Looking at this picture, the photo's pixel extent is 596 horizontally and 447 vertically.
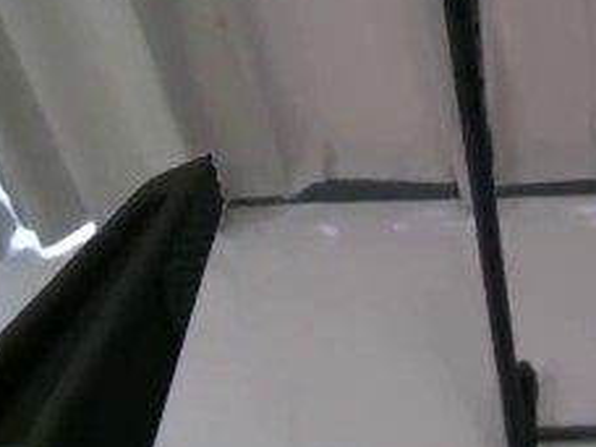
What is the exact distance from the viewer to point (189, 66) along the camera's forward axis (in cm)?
163.6

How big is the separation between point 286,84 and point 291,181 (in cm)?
20.2

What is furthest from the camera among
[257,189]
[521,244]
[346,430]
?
[257,189]

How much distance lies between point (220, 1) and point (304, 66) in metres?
0.19

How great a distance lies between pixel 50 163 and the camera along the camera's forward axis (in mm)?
1760

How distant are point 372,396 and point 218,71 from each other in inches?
28.03

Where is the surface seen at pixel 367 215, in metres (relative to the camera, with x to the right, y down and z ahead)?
(0.141, -0.014, 1.665)

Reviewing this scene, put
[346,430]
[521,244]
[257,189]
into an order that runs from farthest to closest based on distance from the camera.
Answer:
[257,189] → [521,244] → [346,430]

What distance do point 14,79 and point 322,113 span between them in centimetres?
55.9

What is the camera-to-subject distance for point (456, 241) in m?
1.54

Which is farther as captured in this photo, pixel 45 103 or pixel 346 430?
pixel 45 103

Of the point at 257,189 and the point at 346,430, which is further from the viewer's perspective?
the point at 257,189

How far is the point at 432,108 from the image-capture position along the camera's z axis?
1551 millimetres

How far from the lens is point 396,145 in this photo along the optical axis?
5.459ft

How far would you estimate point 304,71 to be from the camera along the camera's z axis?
164.7 cm

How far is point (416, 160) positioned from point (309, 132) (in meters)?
0.23

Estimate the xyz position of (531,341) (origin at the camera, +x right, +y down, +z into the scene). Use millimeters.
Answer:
(364, 185, 1280)

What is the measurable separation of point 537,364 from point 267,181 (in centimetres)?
73.5

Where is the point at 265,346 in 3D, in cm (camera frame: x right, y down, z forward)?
(-4.5, 20.1, 142.2)

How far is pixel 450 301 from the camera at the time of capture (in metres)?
1.41

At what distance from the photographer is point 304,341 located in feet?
4.63

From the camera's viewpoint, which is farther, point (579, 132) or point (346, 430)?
point (579, 132)

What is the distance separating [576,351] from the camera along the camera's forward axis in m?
1.24
